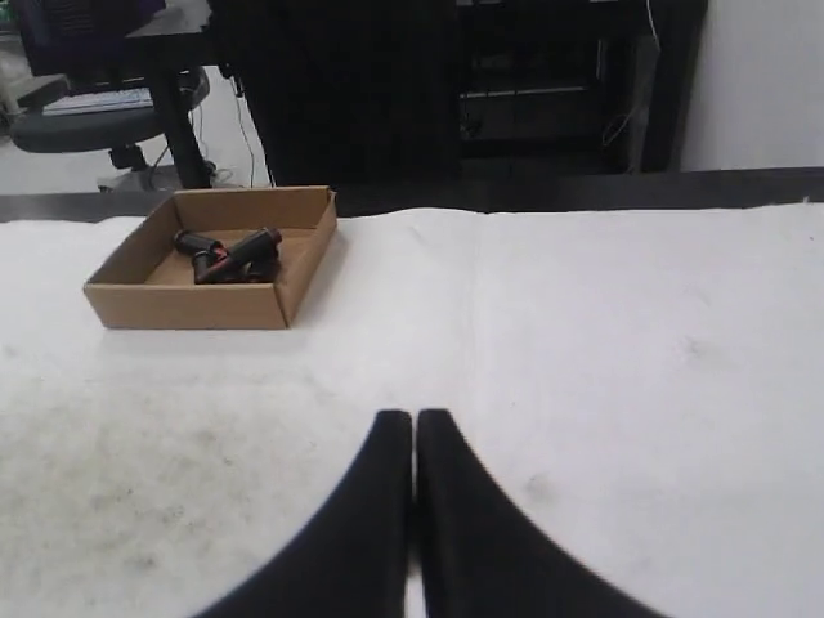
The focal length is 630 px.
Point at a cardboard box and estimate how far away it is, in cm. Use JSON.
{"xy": [144, 289], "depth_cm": 46.2}
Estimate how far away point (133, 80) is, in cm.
208.0
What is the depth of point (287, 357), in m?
0.445
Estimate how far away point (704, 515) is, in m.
0.316
